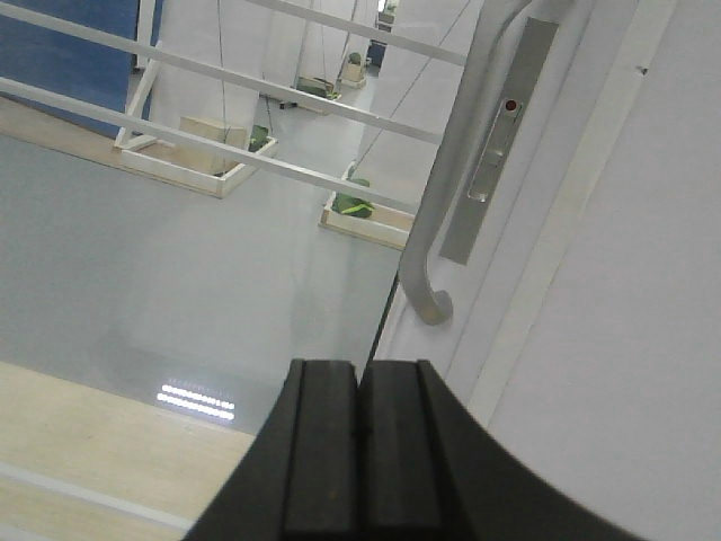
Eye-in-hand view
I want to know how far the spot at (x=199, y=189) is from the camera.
approximately 527 millimetres
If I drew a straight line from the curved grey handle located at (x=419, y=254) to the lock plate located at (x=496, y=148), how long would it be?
approximately 110 millimetres
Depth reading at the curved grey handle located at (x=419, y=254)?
approximately 480 millimetres
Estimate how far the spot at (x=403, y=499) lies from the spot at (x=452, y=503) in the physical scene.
approximately 7 millimetres
